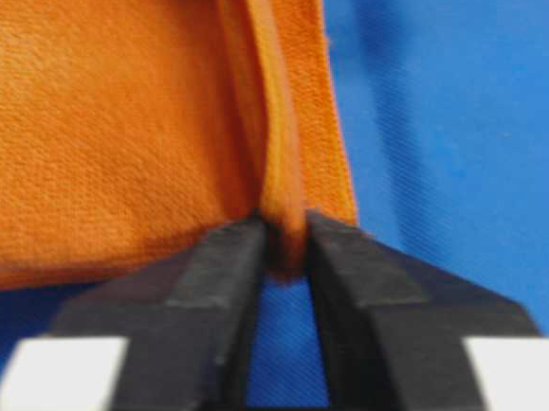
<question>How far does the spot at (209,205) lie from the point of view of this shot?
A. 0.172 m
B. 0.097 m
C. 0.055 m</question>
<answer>A.</answer>
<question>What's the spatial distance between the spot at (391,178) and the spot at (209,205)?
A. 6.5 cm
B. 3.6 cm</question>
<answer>A.</answer>
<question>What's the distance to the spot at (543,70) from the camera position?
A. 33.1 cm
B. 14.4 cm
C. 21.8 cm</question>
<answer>C.</answer>
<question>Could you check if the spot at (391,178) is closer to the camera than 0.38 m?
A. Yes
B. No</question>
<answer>A.</answer>
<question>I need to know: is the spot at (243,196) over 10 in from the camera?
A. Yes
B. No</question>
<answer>B.</answer>
